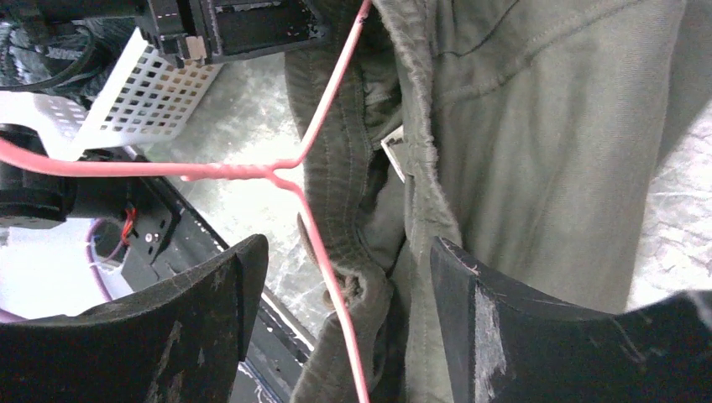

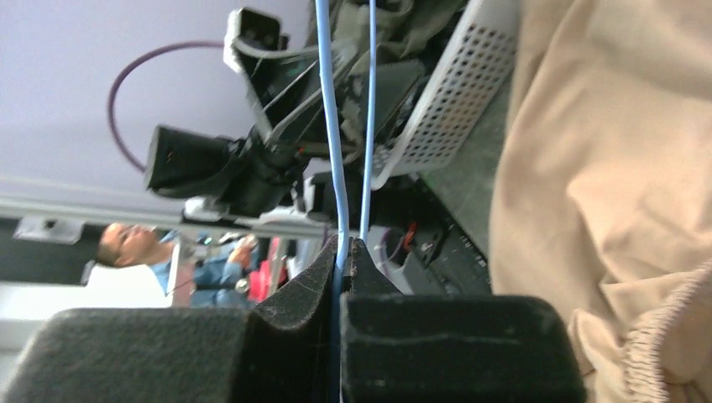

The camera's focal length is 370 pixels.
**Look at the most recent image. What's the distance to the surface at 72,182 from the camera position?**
0.717 metres

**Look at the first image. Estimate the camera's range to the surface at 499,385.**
0.074 metres

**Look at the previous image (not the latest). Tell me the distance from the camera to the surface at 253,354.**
0.325 metres

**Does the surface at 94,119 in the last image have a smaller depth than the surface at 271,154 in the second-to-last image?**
no

